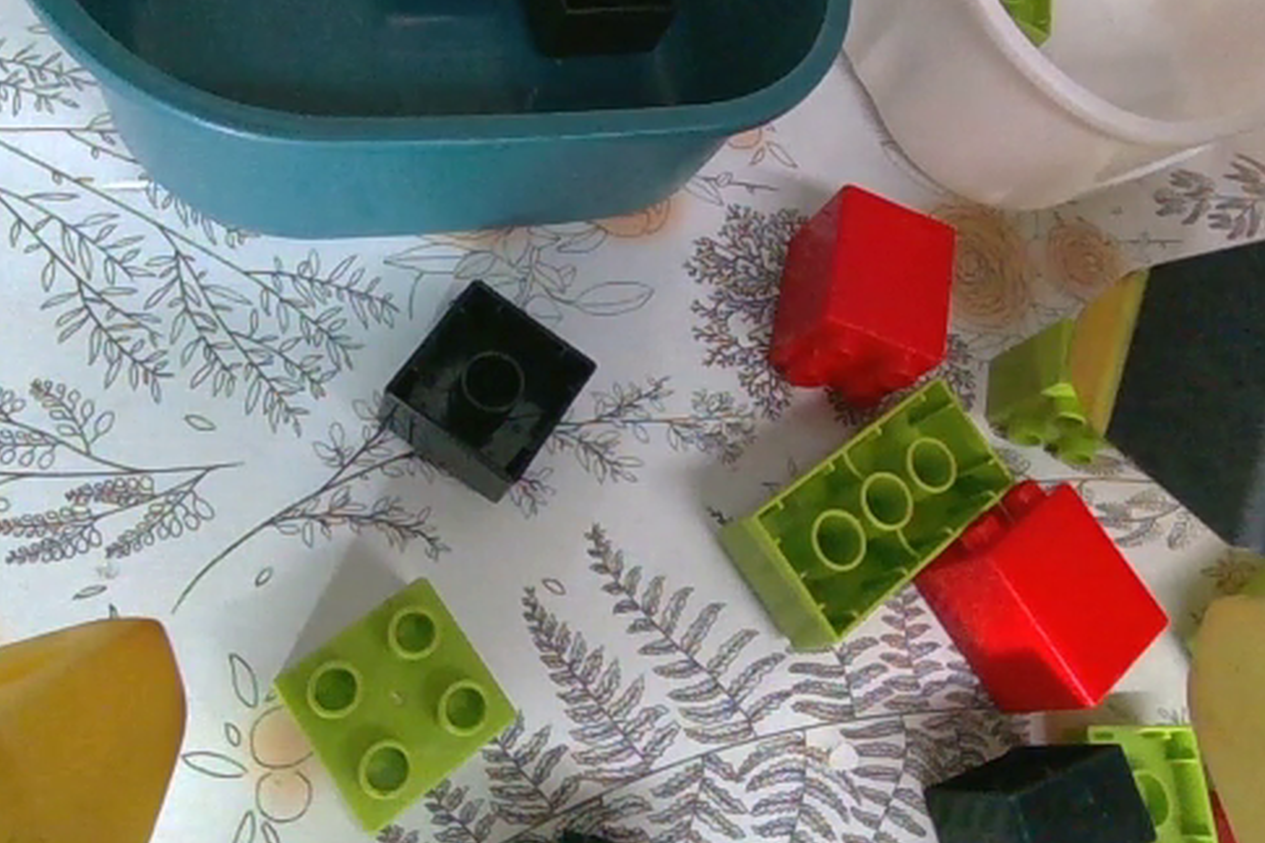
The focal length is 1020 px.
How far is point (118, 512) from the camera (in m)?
0.193
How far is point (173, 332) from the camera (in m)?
0.210
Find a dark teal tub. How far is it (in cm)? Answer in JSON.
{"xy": [298, 92], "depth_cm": 23.9}
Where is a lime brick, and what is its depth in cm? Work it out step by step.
Pixel: (397, 698)
Edges: (345, 632), (445, 776)
Span in pixels = √((445 − 345)² + (776 − 632)²) = 175 px
Physical span ≈ 3.0 cm
Distance from the camera = focal length × physical span / span in pixels = 1020 × 3.0 / 175 = 17.5 cm
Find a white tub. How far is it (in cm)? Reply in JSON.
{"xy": [1219, 14], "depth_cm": 34.4}
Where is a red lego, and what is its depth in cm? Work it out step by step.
Pixel: (1034, 593)
Edges: (969, 658), (1116, 550)
Span in pixels = √((1116 − 969)² + (658 − 550)²) = 182 px
Physical span ≈ 4.2 cm
Distance from the camera = focal length × physical span / span in pixels = 1020 × 4.2 / 182 = 23.5 cm
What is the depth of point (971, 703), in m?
0.238
